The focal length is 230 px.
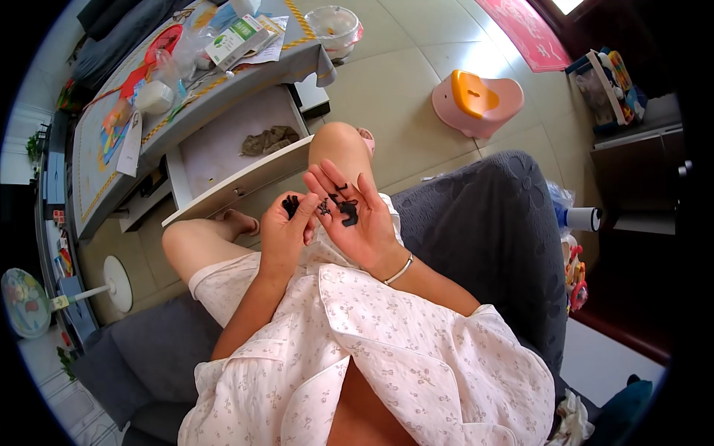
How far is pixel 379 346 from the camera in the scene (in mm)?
162

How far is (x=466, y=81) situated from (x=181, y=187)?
118.6cm

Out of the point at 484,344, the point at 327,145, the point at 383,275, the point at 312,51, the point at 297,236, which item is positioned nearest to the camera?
the point at 484,344

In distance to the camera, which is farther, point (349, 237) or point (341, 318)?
point (349, 237)

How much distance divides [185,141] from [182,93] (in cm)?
32.8

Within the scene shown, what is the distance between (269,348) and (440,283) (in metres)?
0.255

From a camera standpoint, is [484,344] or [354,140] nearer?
[484,344]

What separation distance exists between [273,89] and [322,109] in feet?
0.804

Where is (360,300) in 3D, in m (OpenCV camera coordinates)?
(0.015, 0.094, 0.253)

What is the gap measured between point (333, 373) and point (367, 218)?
0.713 ft

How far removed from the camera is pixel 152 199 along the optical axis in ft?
2.568

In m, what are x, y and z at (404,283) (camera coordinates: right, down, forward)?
(0.082, 0.092, 0.312)

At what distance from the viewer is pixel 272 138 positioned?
671mm

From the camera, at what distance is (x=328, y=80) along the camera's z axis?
607mm

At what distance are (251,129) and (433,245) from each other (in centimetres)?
69.3

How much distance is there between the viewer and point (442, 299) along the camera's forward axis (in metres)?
0.308

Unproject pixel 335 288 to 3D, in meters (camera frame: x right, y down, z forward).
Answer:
(-0.014, 0.085, 0.273)

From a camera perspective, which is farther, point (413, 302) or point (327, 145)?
point (327, 145)

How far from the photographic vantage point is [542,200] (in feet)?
1.113

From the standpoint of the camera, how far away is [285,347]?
204mm

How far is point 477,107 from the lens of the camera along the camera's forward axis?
0.753 meters

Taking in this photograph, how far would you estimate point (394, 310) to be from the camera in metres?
0.236

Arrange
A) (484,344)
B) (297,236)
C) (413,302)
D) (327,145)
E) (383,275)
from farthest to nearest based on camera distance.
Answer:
1. (327,145)
2. (383,275)
3. (297,236)
4. (413,302)
5. (484,344)
